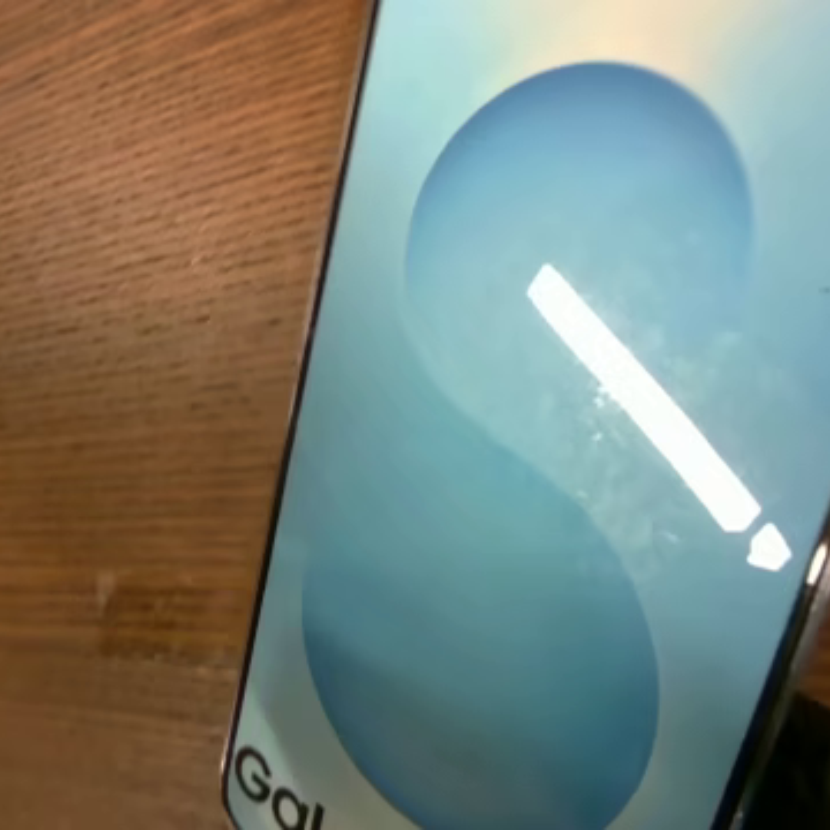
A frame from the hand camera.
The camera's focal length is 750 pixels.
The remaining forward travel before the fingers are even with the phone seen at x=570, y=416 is 13 mm.
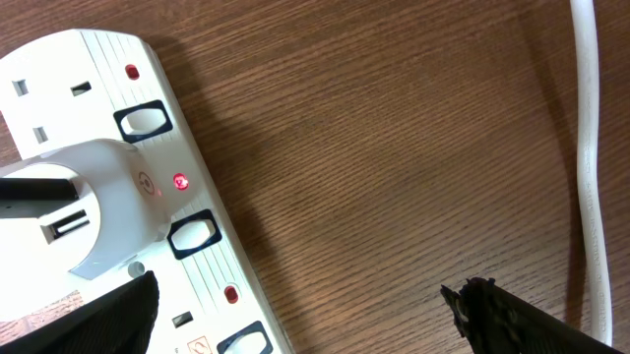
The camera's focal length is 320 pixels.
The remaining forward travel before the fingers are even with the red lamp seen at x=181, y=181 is 54 mm.
